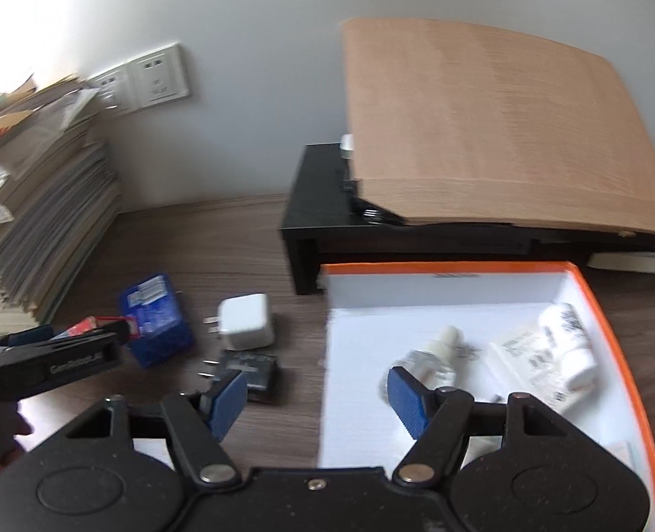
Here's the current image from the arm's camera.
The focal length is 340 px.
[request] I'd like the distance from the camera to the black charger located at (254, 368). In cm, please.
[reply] 23.6 centimetres
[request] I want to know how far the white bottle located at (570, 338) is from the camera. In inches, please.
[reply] 7.3 inches
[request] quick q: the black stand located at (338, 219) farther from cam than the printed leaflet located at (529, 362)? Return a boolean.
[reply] true
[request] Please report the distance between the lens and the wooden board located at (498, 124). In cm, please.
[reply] 27.2 centimetres
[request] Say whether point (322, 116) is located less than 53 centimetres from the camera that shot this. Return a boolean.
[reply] true
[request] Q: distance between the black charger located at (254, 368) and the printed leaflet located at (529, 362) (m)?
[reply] 0.202 metres
